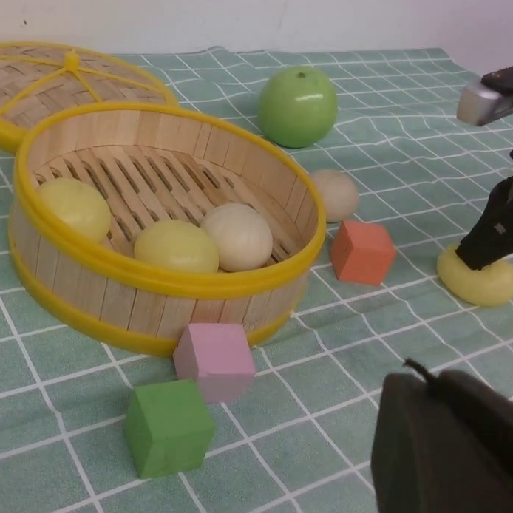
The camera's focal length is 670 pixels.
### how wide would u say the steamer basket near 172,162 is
7.6 in.

